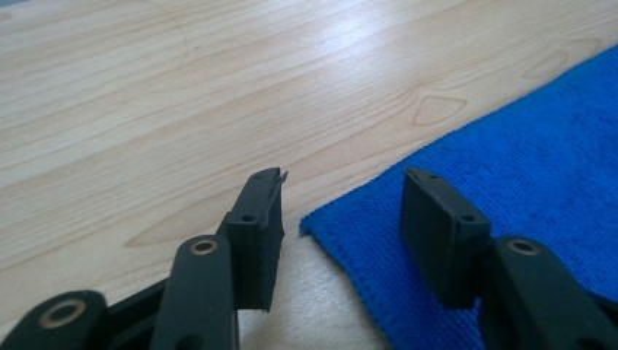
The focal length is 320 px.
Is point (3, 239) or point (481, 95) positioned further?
point (481, 95)

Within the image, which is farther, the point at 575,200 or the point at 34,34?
the point at 34,34

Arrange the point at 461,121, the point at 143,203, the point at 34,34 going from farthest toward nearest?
the point at 34,34
the point at 461,121
the point at 143,203

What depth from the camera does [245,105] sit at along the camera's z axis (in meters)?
0.149

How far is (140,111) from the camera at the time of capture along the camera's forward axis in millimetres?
146

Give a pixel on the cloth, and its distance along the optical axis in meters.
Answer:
(526, 146), 0.122 meters

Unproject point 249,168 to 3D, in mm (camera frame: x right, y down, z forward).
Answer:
(-25, -3, 131)

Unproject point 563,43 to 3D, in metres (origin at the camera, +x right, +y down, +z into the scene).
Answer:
(0.141, -0.074, 0.175)

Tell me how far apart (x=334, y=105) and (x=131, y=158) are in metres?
0.092

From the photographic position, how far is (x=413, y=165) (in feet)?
0.377

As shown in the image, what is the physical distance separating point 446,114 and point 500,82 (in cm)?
3.9

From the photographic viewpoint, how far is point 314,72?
0.160 m

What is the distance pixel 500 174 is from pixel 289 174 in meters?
0.078

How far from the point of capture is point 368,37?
0.575 feet

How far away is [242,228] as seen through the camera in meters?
0.068

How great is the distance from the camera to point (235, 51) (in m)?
0.168

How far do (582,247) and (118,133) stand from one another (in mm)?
178

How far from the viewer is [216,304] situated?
0.050 m
